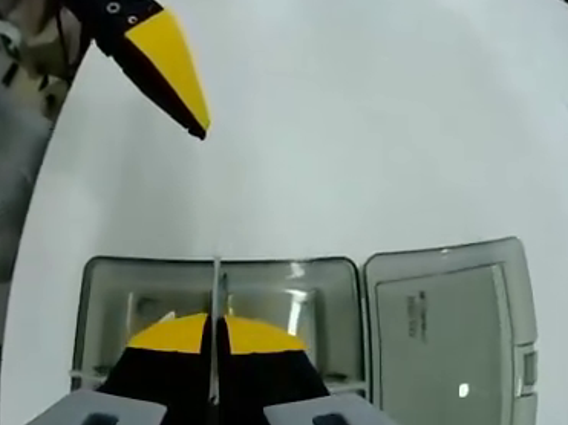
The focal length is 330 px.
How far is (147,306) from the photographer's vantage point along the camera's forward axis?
0.16 meters

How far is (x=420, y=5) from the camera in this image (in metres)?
0.32

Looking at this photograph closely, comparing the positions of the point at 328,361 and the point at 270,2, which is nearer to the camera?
the point at 328,361

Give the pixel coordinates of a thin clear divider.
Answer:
(218, 285)

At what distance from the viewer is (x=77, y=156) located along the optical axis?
19.4 centimetres

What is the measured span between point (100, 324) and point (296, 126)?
0.17m

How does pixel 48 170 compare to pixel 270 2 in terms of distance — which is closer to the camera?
pixel 48 170

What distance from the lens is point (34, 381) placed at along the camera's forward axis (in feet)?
0.42

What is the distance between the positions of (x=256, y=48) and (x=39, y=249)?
236mm

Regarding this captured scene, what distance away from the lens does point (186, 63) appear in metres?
0.10

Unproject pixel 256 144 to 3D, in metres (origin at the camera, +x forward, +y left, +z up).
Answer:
(0.211, 0.018, 0.045)

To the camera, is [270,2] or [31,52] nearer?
[270,2]

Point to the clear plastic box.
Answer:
(118,304)

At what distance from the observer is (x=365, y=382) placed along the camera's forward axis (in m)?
0.12

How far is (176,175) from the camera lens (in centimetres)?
19.5

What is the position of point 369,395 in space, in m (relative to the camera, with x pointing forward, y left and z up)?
(0.119, -0.040, -0.077)

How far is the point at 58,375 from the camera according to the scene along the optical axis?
5.28 inches

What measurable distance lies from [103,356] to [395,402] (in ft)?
0.44

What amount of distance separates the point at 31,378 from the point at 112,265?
0.348ft
